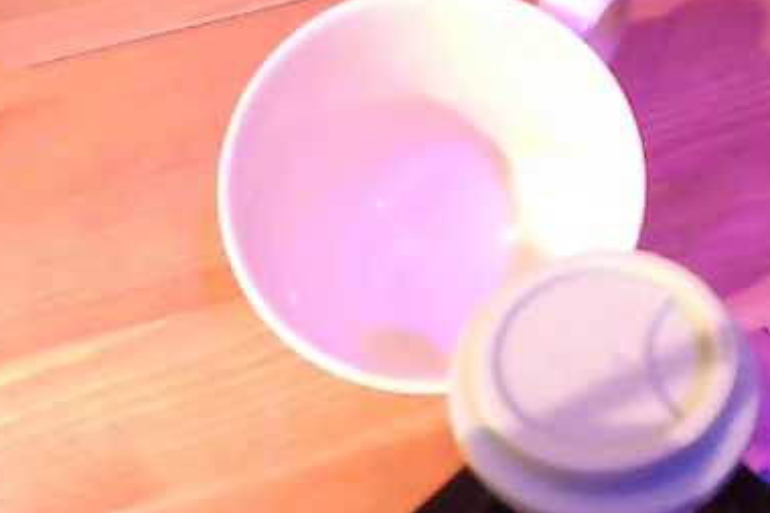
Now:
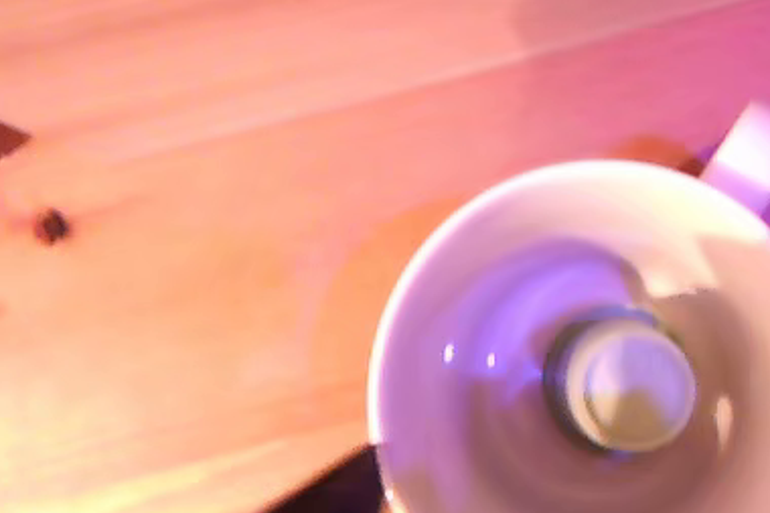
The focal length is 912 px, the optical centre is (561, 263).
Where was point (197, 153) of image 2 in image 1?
[97, 58]
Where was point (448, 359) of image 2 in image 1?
[315, 204]
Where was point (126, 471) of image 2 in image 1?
[18, 348]
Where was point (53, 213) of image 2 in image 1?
out of view
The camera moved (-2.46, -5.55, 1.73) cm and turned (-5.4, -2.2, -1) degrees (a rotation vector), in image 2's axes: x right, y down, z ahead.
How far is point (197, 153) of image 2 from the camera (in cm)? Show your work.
Match in image 1: (97, 58)
Lens distortion: small
Corrected for the turn = (97, 58) rotated by (5.4, 2.2, 1) degrees = (133, -38)
Shift in y = -38 - 153 = -191 px
Pixels from centre = -38 - 263 = -301 px
Depth = (focal length * move down - pixels from centre * move ahead) / shift = (912 * (-5.55) - (-301) * 1.73) / (-191) = (-5061.6 - (-520.73)) / (-191) = -4540.87 / (-191) = 23.8 cm
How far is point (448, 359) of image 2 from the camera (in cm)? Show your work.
Match in image 1: (315, 204)
Lens distortion: small
Corrected for the turn = (315, 204) rotated by (5.4, 2.2, 1) degrees = (352, 114)
Shift in y = 114 - 359 = -245 px
Pixels from centre = 114 - 263 = -149 px
Depth = (focal length * move down - pixels from centre * move ahead) / shift = (912 * (-5.55) - (-149) * 1.73) / (-245) = (-5061.6 - (-257.77)) / (-245) = -4803.83 / (-245) = 19.6 cm
